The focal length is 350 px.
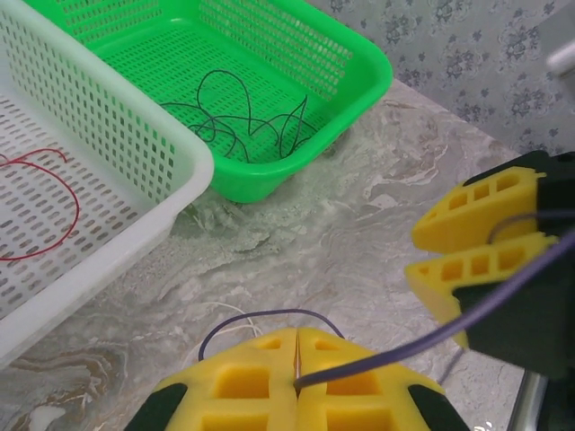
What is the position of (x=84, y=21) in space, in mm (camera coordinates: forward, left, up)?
(424, 252, 238)

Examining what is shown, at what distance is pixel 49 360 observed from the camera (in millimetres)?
265

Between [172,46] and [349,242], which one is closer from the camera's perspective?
[349,242]

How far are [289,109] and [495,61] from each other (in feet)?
1.049

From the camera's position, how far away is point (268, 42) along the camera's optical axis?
0.470m

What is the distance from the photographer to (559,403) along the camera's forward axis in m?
0.311

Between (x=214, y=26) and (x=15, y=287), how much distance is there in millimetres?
416

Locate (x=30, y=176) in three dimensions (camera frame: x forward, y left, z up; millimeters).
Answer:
(337, 252, 38)

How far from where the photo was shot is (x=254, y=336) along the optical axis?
11.87 inches

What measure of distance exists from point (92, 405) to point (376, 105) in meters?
0.471

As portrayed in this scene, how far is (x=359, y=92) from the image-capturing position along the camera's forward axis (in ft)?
1.365

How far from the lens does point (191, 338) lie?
11.48 inches

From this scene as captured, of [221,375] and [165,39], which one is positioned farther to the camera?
[165,39]

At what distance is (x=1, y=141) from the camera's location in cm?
35.2

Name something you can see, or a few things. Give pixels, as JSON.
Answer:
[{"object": "dark cable", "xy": [386, 357]}]

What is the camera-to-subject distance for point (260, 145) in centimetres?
41.1

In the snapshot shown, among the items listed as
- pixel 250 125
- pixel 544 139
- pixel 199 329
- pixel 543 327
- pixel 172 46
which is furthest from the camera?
pixel 544 139

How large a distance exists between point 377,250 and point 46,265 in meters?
0.308
